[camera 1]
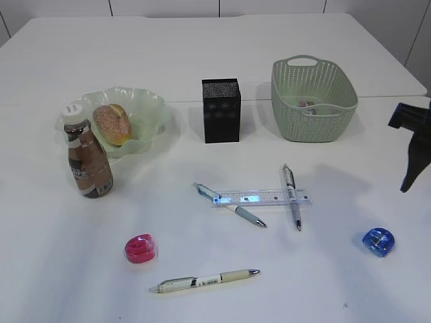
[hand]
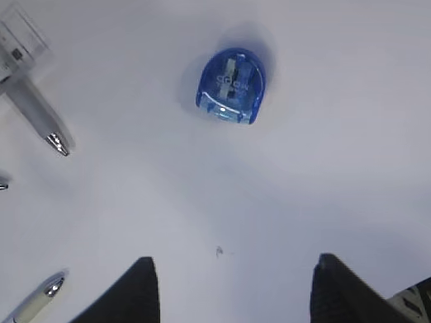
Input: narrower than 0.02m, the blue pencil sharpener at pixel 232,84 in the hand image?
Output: no
